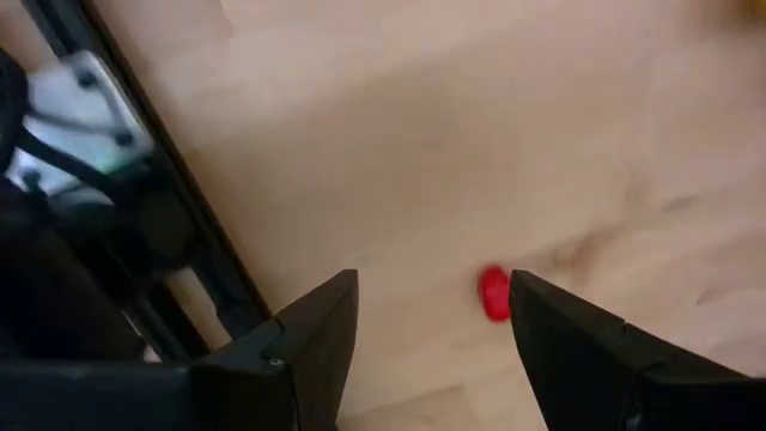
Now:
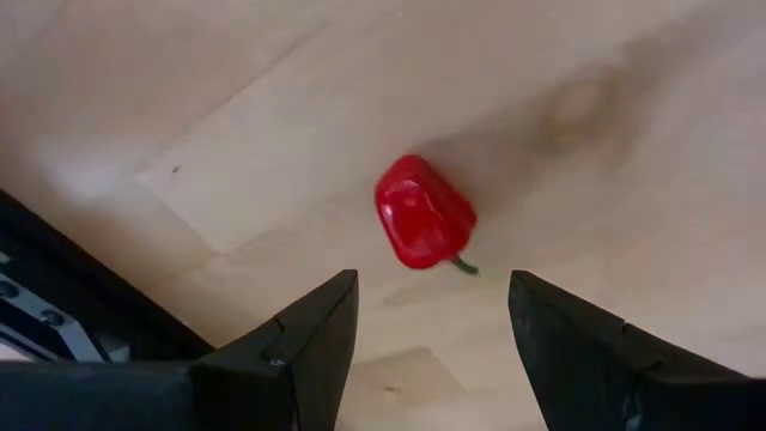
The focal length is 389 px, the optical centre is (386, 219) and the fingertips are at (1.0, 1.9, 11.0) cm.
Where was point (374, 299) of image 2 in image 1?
[442, 344]
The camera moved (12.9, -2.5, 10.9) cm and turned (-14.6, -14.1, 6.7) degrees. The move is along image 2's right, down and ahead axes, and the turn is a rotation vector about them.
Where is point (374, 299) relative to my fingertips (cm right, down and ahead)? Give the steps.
Match in image 1: (442, 344)
Lens distortion: small
With the camera's turn undone = (442, 344) rotated by (14.6, 14.1, -6.7) degrees = (550, 232)
Disparity in x = 550 - 374 = 176 px
Pixels from centre = 550 - 386 = 164 px
Depth = (focal length * move right - pixels from centre * move ahead) / disparity = (389 * 12.9 - 164 * 10.9) / 176 = (5018.1 - 1787.6) / 176 = 3230.5 / 176 = 18.4 cm
Right of the camera = (x - centre x) * depth / focal length = (374 - 386) * 18.4 / 389 = -0.6 cm
Down from the camera = (y - centre y) * depth / focal length = (299 - 219) * 18.4 / 389 = 3.8 cm
Offset = (right, down, depth) - fingertips = (-0.6, 3.8, 18.4) - (1.0, 1.9, 11.0) = (-1.6, 1.9, 7.4) cm
Between the fingers? no
